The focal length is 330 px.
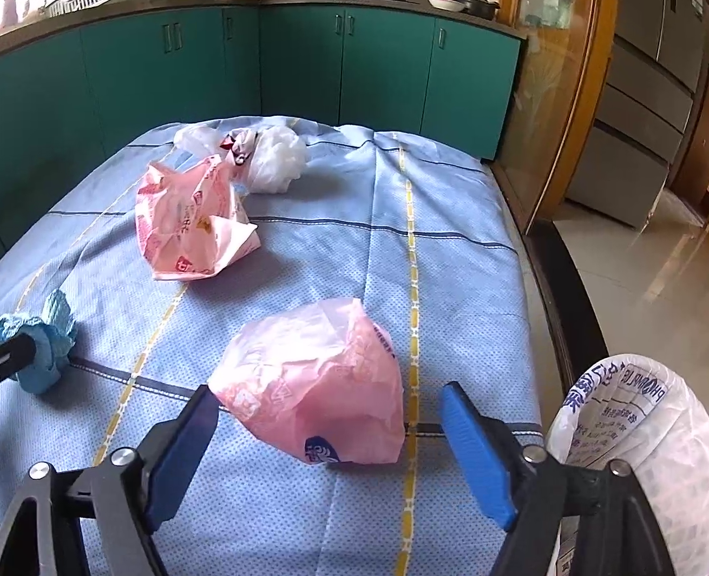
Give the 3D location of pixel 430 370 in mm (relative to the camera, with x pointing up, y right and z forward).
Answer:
(-47, 44, 185)

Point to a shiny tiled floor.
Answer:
(660,273)

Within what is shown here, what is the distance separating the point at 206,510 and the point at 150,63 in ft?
3.558

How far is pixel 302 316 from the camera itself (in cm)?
13.0

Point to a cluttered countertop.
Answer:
(237, 0)

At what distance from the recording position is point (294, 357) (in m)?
0.108

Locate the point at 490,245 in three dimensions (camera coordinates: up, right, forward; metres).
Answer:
(0.037, 0.119, 0.273)

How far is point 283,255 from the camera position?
0.241 metres

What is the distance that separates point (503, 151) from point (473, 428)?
178.6 cm

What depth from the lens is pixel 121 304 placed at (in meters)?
0.194

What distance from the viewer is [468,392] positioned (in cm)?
17.5

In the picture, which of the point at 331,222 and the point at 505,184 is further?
the point at 505,184

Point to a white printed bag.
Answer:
(660, 436)

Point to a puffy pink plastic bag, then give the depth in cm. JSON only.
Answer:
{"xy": [319, 392], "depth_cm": 10.3}

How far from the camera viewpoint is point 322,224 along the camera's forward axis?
0.891 feet

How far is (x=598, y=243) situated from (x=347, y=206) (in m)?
1.582

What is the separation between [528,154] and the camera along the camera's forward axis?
3.953 ft

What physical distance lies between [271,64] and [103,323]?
1.688m

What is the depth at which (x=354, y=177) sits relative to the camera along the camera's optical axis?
337mm

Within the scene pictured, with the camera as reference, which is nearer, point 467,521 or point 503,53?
point 467,521

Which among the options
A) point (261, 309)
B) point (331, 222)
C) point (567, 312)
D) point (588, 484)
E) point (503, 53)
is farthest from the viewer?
point (503, 53)
